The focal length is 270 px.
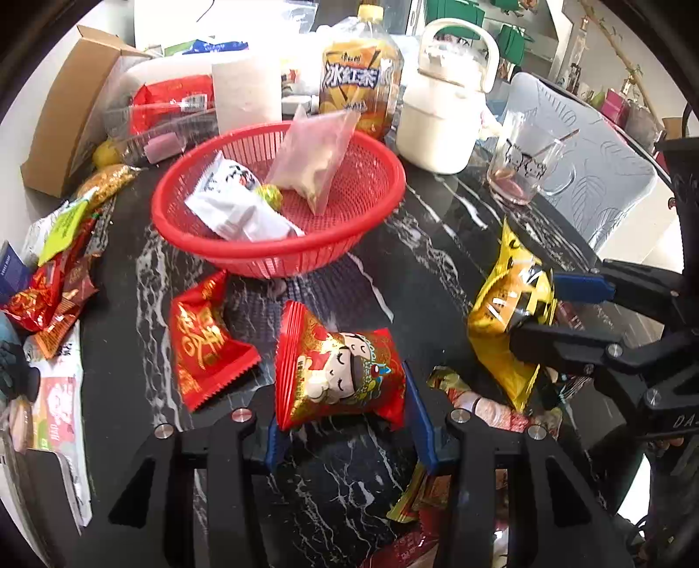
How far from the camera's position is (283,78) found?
381 millimetres

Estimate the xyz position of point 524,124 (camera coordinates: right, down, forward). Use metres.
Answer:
(0.194, -0.189, 0.203)

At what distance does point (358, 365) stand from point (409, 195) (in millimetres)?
213

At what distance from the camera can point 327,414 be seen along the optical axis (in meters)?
0.093

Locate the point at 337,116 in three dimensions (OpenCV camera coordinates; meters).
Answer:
(-0.008, -0.144, 0.181)

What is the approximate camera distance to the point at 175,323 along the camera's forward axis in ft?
0.420

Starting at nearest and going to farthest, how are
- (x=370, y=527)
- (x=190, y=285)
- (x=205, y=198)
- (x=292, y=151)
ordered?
1. (x=370, y=527)
2. (x=205, y=198)
3. (x=190, y=285)
4. (x=292, y=151)

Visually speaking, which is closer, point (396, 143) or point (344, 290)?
point (344, 290)

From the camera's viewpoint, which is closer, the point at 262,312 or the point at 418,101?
the point at 262,312

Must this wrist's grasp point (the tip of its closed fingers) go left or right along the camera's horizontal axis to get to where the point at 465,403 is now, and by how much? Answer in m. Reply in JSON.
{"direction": "right", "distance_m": 0.057}

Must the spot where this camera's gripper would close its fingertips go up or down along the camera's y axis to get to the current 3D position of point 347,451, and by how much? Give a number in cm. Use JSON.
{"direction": "down", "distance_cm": 4.6}

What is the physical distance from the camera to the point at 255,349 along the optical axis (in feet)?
0.445

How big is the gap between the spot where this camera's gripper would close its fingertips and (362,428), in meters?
0.037

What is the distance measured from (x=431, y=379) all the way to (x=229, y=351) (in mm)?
112

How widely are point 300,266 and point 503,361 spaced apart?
120 millimetres

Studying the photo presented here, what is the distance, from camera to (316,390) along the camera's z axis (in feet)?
0.280

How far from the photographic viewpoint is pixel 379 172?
0.187 meters

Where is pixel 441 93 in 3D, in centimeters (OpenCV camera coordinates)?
(9.5, -20.4, 20.2)

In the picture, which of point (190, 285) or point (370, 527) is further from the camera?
point (190, 285)

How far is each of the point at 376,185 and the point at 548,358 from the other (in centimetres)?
16.3

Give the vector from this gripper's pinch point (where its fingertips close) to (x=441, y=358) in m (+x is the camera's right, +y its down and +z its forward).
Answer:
(0.059, 0.004, 0.028)

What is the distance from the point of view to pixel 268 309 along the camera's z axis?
166 mm

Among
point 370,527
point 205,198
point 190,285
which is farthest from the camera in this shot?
point 190,285

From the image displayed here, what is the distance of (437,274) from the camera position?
0.648 ft

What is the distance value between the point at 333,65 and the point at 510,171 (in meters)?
0.249

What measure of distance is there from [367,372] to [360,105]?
31.5 centimetres

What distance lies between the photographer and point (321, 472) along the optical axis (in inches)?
4.54
